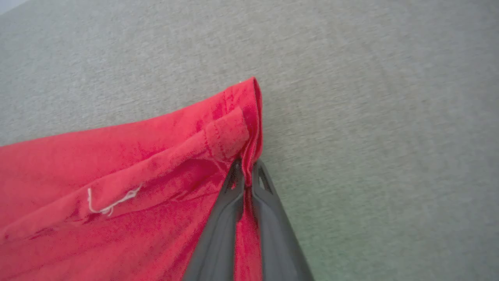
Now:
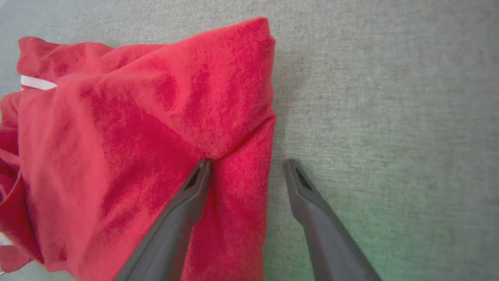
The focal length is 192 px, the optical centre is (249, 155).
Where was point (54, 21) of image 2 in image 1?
out of view
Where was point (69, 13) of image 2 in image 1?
out of view
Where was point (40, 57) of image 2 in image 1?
out of view
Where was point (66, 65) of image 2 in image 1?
out of view
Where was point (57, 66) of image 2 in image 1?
out of view
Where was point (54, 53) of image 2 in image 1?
out of view
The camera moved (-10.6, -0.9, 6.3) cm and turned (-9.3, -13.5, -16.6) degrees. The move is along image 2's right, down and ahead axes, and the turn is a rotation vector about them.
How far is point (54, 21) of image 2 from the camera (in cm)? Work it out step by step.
In image 1: out of view, so can't triangulate
Depth ≈ 17.4 cm
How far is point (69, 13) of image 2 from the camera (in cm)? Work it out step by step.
In image 1: out of view, so can't triangulate
Depth ≈ 16.7 cm
